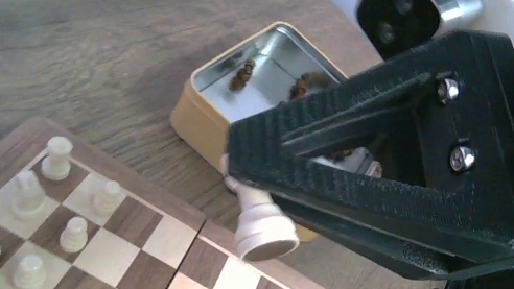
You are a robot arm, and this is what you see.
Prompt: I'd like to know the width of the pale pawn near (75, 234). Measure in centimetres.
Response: 1.6 cm

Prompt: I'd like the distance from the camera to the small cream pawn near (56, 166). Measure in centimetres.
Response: 26.6 cm

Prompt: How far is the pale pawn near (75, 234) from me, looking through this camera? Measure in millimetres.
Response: 241 mm

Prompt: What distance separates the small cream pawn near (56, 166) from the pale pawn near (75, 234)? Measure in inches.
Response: 2.1 in

